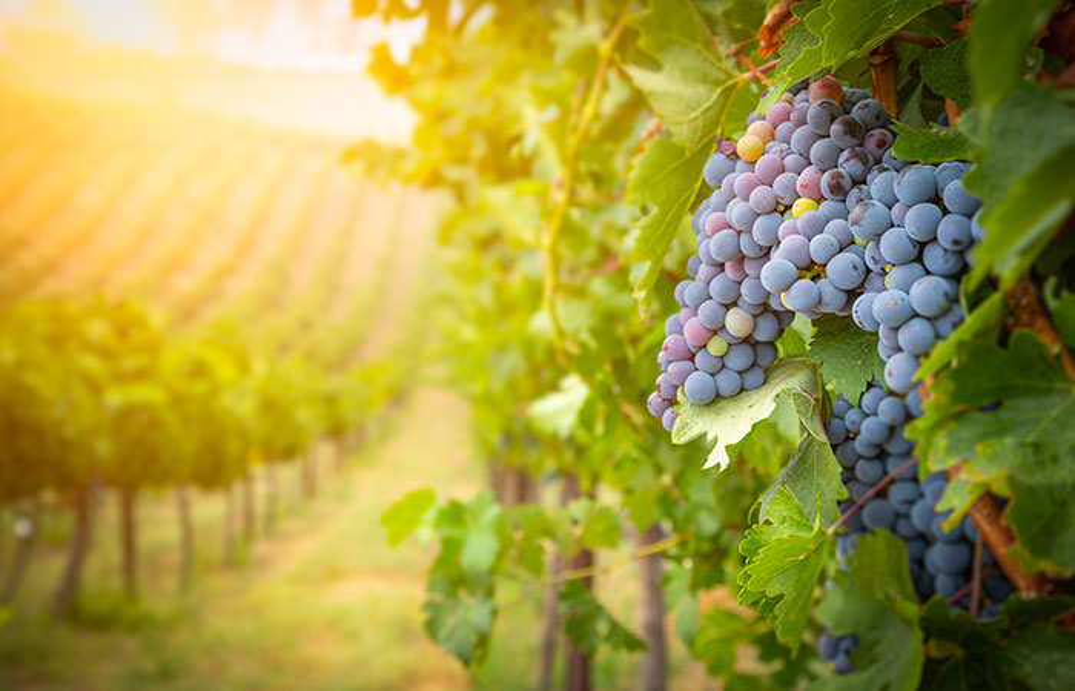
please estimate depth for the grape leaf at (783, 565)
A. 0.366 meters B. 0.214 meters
A. 0.366 meters
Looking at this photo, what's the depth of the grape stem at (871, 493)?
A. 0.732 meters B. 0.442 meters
B. 0.442 meters
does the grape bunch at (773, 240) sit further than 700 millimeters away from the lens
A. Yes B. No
B. No
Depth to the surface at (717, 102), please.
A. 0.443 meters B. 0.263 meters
A. 0.443 meters
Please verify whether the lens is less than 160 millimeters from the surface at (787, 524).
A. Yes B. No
B. No
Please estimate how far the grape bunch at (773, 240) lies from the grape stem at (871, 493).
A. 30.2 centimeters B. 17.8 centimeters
B. 17.8 centimeters
